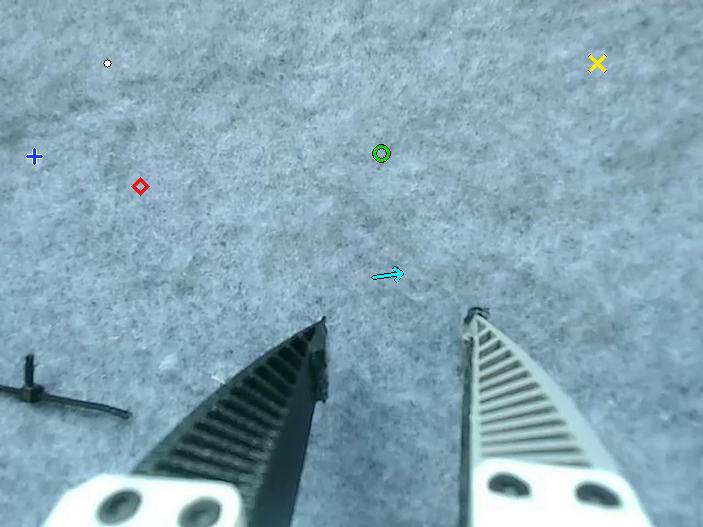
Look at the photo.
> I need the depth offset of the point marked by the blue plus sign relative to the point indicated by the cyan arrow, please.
1.4 inches more distance.
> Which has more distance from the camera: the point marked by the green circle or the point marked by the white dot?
That would be the point marked by the white dot.
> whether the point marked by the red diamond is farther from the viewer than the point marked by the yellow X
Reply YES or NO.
YES
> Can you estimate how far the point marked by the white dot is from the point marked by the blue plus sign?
They're about 1.6 inches apart.
